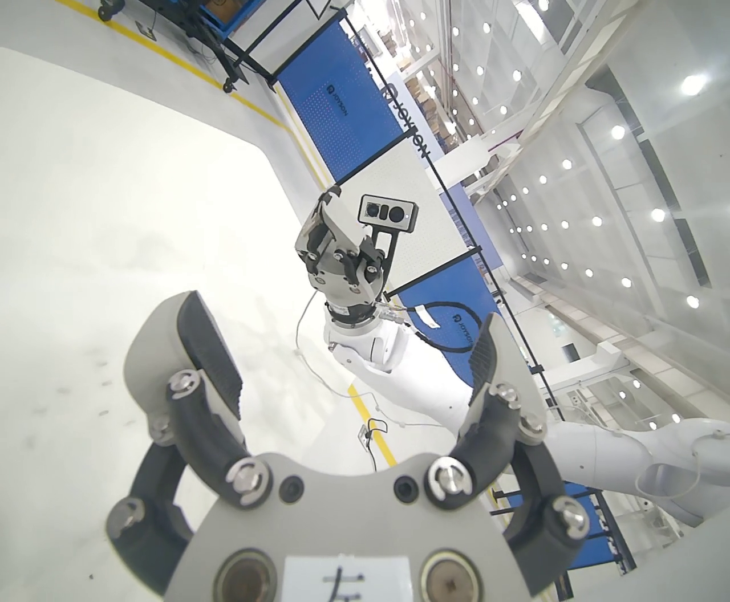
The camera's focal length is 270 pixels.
Where along the depth axis is the spot at x=586, y=281, counting from the camera? Answer: 5.49 meters
If I'm looking through this camera, how far away is the spot at x=215, y=65? Answer: 2.07 meters
Measured from the camera, is the spot at x=581, y=104 farther than the spot at x=419, y=155? Answer: yes
Which one is deeper in the image, the spot at x=226, y=161 or the spot at x=461, y=262? Answer: the spot at x=461, y=262
